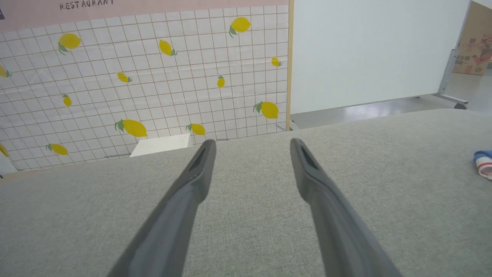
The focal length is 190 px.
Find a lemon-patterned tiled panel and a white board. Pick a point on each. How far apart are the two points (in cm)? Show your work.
Lemon-patterned tiled panel: at (153, 76), depth ≈ 73.2 cm
White board: at (369, 50), depth ≈ 103.8 cm
Offset in the image plane ≈ 108.4 cm
Depth offset = 103.8 - 73.2 = 30.6 cm
Total distance = sqrt(offset in the image plane^2 + depth offset^2) = sqrt(108.4^2 + 30.6^2) = 112.6 cm
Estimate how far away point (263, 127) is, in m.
0.926
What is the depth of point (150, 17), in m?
0.639
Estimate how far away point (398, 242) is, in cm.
16.1
